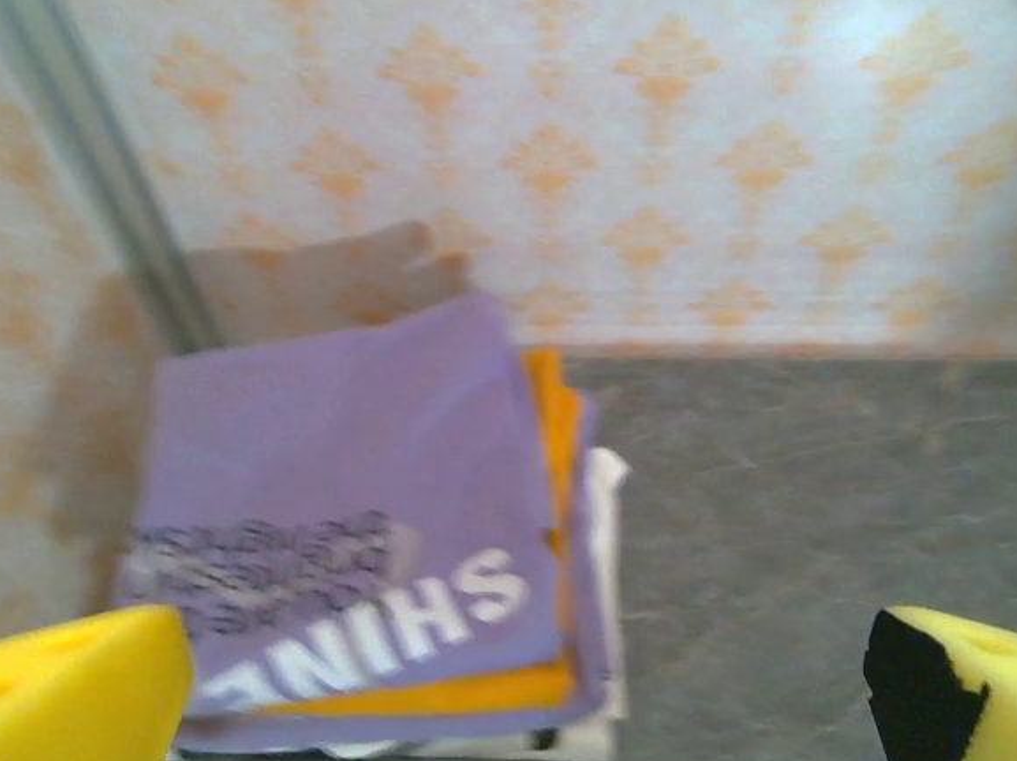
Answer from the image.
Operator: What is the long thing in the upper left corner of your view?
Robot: It's a straight, grey, metallic-looking pole that slants down behind the stack.
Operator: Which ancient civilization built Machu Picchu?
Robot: The Inca
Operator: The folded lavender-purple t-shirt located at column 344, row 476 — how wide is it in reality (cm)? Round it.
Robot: 20 cm
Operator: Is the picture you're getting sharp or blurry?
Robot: It's fairly blurry, with soft edges on most things in view.
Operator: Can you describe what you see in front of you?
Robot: I see a stack of folded cloth items on a grey, marbled surface, next to a wall with a repeating pattern. A metallic-looking pole runs down behind the stack, and the tips of my gripper show at the bottom corners.
